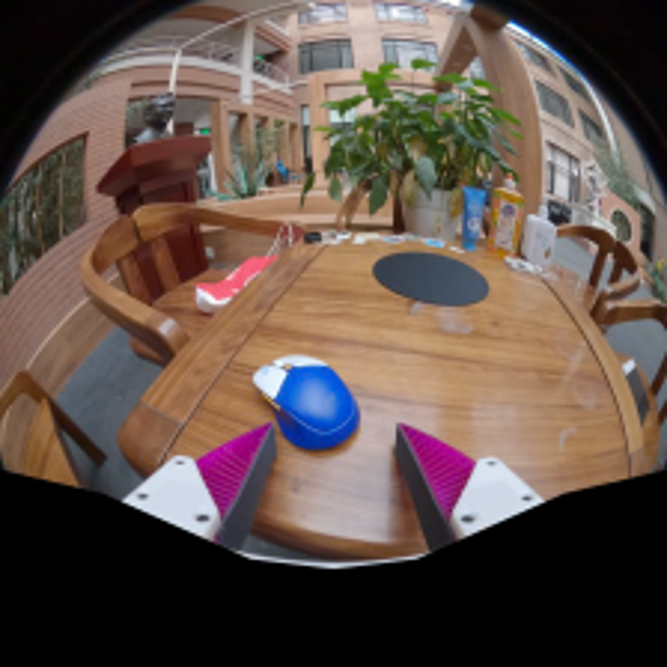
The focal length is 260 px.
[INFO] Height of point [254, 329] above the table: 0 centimeters
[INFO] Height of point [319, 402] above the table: 3 centimeters
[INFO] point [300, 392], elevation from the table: 3 centimeters
